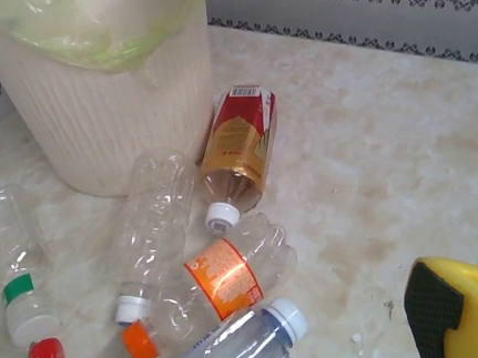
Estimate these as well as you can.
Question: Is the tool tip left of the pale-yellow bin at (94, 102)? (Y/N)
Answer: N.

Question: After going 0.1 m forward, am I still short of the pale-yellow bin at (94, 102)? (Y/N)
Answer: Y.

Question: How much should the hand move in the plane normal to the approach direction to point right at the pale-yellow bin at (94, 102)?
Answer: Left 0.087 m, then down 0.092 m.

